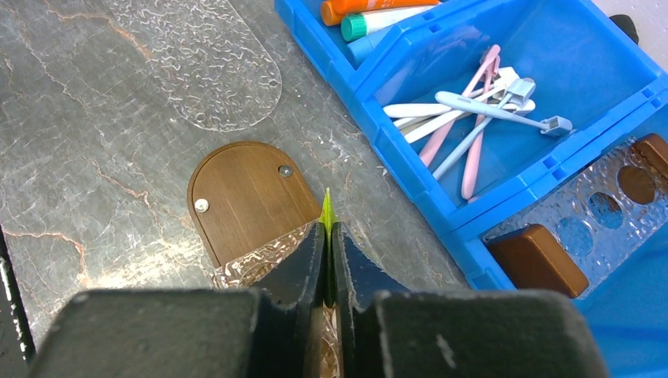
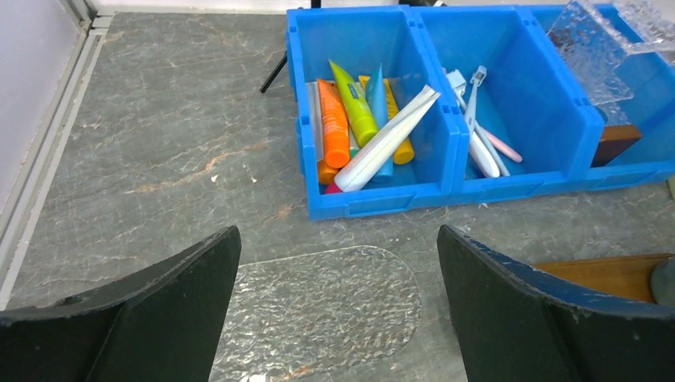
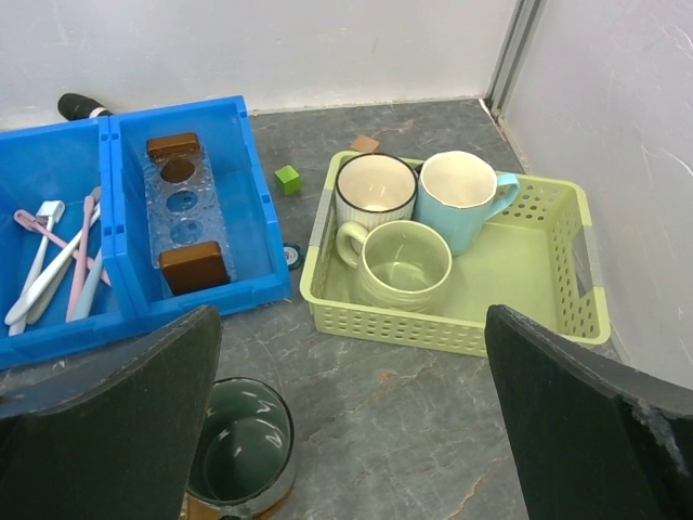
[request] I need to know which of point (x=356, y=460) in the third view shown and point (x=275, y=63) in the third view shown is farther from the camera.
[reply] point (x=275, y=63) in the third view shown
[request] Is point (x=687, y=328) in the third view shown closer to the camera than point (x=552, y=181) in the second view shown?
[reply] No.
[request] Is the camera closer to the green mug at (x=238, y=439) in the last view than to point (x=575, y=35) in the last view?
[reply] Yes.
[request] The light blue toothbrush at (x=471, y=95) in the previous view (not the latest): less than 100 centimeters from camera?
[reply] Yes.
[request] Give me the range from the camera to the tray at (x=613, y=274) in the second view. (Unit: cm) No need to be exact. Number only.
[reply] 37
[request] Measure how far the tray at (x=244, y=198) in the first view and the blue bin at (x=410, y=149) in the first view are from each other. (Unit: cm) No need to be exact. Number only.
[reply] 15
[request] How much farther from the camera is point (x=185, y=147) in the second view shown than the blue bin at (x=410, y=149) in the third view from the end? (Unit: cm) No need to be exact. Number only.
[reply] 13
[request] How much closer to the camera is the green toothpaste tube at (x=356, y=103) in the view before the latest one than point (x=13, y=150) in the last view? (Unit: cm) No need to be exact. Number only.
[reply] 11
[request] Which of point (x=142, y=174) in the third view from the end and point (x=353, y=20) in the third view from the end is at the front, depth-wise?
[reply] point (x=142, y=174) in the third view from the end
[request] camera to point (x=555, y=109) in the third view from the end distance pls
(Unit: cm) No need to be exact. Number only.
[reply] 39
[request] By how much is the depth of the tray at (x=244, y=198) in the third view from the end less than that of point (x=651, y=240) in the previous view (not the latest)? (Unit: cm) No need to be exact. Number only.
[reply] 12
